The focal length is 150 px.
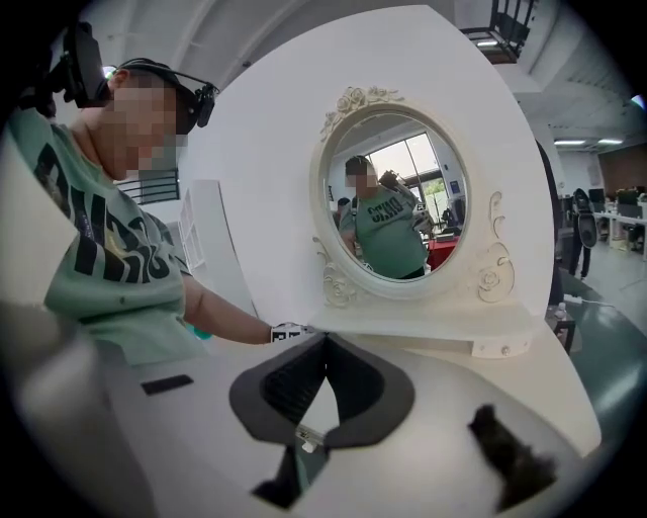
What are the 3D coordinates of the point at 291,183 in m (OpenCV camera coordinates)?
(-0.157, -0.352, 0.662)

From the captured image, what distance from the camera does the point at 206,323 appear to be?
1.152 feet

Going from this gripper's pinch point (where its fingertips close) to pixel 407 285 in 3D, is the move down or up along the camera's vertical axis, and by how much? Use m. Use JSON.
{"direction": "down", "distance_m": 0.037}

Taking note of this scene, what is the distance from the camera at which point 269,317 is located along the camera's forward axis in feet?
3.69

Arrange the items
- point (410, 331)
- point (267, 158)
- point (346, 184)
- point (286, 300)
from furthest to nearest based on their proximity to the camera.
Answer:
1. point (286, 300)
2. point (267, 158)
3. point (346, 184)
4. point (410, 331)

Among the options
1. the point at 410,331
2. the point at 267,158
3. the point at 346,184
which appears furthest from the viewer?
the point at 267,158

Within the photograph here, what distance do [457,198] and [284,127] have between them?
791mm

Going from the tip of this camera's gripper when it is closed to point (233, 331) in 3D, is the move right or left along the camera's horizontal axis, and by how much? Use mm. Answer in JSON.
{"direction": "left", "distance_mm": 259}

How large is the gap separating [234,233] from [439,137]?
134.3 cm

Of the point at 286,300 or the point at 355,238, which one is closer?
the point at 355,238

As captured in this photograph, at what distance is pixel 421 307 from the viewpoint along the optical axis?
0.44 meters

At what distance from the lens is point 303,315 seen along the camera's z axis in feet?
2.81

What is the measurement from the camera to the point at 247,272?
1.14 metres

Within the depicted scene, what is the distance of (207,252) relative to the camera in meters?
1.01

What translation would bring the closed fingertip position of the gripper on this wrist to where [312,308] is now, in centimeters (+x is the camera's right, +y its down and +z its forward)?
(-6.0, 21.2, 68.7)

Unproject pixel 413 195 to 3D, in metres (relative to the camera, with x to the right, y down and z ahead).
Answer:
(0.283, -0.201, 0.427)

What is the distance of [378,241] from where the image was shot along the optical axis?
1.740 ft

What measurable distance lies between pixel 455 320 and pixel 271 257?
90.6cm

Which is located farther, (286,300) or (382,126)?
(286,300)

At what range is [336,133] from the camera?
0.45 m

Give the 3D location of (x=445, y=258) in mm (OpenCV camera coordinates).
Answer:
(360, -1, 389)

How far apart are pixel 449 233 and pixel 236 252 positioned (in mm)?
1379

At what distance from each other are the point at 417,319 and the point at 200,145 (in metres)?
2.53

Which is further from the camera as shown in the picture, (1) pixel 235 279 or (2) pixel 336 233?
(1) pixel 235 279

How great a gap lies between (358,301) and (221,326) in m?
0.48

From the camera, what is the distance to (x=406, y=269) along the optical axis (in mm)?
491

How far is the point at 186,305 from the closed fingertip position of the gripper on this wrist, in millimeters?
429
